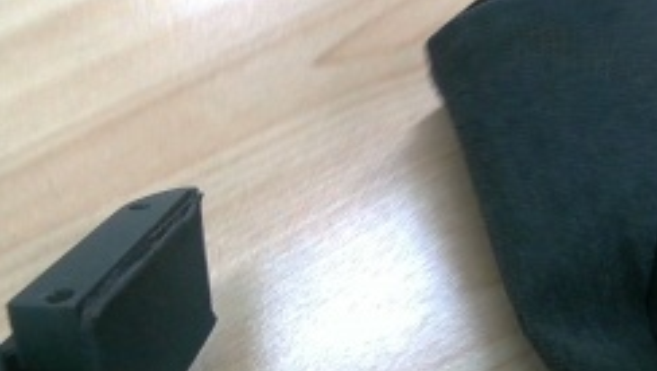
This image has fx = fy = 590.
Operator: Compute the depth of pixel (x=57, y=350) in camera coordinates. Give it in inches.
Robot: 2.8 inches or so.
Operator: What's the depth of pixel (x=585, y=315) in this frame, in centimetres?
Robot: Close to 10.9 centimetres.
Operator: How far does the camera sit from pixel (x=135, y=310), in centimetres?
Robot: 8.1 centimetres, roughly.
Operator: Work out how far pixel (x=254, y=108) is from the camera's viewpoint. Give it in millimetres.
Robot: The depth is 151 millimetres.
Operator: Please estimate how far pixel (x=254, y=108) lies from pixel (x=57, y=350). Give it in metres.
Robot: About 0.089 metres apart.
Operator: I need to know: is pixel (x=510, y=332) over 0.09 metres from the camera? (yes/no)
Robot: yes
